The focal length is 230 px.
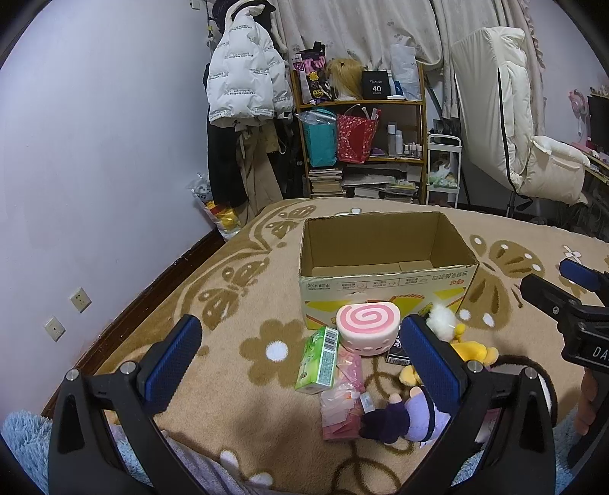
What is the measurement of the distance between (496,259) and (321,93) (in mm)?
1138

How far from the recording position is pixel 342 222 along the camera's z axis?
0.390m

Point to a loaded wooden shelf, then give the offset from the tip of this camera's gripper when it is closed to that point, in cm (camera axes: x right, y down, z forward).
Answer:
(387, 101), offset (44.0, -78.3, 83.8)

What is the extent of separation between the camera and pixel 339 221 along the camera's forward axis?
1.274 ft

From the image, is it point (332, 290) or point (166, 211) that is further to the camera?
point (166, 211)

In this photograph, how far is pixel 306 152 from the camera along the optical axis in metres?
1.248

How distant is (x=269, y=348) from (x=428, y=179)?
119.9 cm

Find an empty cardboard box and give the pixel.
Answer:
(385,284)

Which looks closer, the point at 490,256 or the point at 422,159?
the point at 490,256

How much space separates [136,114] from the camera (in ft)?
2.666

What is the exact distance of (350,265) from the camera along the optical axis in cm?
44.6

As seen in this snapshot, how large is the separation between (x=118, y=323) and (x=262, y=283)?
3.256 feet

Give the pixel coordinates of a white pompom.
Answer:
[442, 322]

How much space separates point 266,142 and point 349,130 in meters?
0.463

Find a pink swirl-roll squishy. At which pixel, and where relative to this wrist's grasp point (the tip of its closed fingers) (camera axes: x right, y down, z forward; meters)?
(367, 331), offset (0.078, 0.062, 0.124)

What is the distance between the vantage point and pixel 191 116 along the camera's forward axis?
3.692ft

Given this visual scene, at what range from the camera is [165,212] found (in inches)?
43.96

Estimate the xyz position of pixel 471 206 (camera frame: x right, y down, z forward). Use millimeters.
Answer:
(1171, -290, 1286)

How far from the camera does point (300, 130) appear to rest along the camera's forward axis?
118.0 cm

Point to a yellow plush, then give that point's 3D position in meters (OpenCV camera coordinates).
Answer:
[474,352], at (0.182, 0.109, 0.178)

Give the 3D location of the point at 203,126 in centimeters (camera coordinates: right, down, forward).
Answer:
(-60.4, -75.0, 121.8)

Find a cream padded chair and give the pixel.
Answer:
(525, 126)
